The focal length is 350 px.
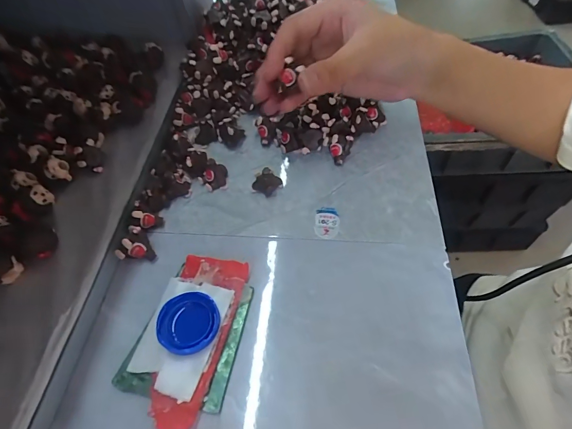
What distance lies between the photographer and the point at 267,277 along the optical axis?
0.24 meters

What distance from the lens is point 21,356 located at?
0.20 m

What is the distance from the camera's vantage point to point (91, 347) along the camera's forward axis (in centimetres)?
22.3

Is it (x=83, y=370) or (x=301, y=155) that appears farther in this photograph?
(x=301, y=155)

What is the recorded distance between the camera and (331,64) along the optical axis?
23.4cm

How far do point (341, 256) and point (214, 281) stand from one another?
0.09 metres

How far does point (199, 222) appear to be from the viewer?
0.28 m

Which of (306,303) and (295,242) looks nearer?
(306,303)

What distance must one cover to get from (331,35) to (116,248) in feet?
0.71

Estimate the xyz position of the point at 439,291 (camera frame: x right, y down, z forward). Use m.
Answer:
(0.101, 0.051, 0.228)

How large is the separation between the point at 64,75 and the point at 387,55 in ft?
1.03

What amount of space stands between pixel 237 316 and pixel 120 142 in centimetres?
19.3

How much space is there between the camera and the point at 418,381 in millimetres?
200

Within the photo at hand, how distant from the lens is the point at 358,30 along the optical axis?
24.1 centimetres

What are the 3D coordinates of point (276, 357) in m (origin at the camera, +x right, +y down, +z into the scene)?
(-0.005, 0.087, 0.210)

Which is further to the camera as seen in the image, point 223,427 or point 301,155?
point 301,155

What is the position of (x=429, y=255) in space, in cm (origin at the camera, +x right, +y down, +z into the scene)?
(10.1, 2.9, 24.5)

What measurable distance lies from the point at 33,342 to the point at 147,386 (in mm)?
72

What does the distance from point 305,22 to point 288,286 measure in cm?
18.4

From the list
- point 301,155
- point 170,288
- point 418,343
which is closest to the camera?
point 418,343

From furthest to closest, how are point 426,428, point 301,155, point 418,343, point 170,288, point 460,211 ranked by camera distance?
1. point 460,211
2. point 301,155
3. point 170,288
4. point 418,343
5. point 426,428

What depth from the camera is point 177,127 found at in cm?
33.0

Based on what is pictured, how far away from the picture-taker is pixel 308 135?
0.30m
